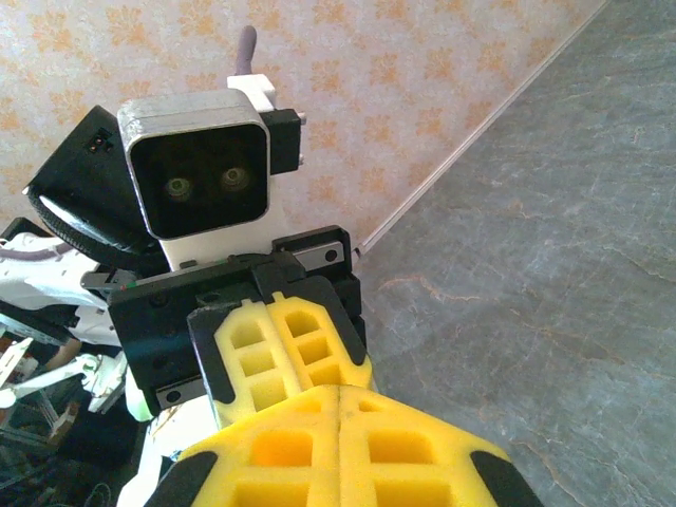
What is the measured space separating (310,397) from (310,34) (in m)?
0.635

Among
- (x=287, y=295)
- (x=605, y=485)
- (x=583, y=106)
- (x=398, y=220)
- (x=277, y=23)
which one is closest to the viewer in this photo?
(x=287, y=295)

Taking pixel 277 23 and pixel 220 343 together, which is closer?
pixel 220 343

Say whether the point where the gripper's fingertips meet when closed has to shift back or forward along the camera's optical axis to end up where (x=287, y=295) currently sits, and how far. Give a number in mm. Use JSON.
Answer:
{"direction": "forward", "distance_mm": 55}

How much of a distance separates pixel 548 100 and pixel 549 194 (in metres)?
0.177

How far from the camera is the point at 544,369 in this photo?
0.374 meters

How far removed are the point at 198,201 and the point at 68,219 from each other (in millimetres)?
115

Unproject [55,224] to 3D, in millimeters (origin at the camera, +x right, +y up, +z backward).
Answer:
(-144, 13, -206)

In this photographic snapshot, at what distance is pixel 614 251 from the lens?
38.7 cm

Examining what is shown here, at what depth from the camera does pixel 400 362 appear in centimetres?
50.6

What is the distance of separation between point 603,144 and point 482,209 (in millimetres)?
154

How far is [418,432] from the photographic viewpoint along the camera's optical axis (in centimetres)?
7.1

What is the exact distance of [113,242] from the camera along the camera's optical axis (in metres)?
0.215

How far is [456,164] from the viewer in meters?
0.649

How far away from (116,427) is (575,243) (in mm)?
3529

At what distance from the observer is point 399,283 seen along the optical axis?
0.589 m

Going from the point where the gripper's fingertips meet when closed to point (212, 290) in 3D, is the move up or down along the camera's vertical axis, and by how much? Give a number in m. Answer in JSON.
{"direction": "up", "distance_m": 0.020}

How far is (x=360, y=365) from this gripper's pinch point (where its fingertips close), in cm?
3.9

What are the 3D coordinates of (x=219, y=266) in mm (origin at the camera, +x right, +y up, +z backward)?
(-48, -6, -160)

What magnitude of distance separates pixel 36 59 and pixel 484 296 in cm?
65.9

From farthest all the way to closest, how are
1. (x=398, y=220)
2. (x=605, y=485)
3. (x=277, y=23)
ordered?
(x=398, y=220)
(x=277, y=23)
(x=605, y=485)

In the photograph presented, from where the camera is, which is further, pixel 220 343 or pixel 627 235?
pixel 627 235

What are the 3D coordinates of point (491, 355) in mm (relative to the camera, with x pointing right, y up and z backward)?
(153, -108, -422)

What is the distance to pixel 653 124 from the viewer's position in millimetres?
432

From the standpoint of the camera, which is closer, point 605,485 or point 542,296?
point 605,485

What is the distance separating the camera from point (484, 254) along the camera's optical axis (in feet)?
1.652

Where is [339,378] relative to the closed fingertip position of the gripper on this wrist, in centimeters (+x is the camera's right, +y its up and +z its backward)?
(-0.1, -0.5, -3.7)
